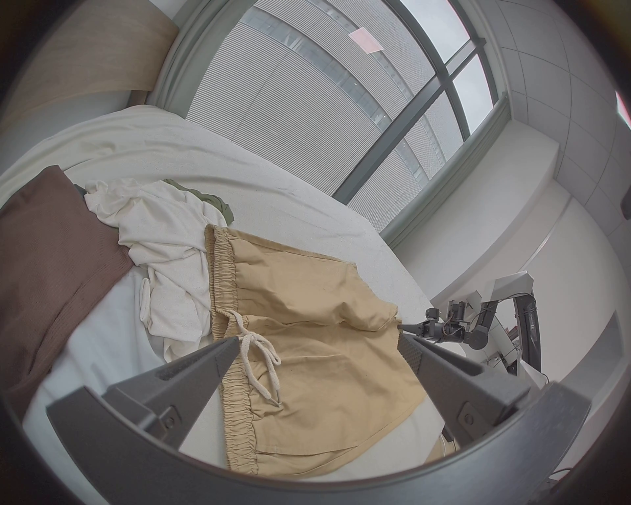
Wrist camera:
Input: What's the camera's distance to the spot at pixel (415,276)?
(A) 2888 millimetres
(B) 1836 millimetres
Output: B
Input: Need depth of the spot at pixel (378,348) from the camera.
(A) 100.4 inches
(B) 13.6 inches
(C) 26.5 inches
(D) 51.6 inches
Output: B
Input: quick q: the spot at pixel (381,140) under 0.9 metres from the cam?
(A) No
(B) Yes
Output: A
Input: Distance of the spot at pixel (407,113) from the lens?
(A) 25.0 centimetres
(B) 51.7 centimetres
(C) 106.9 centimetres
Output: C
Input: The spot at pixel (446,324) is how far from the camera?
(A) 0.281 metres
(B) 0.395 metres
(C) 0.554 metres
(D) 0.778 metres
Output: B
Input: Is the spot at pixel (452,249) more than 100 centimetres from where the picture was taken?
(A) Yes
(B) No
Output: A
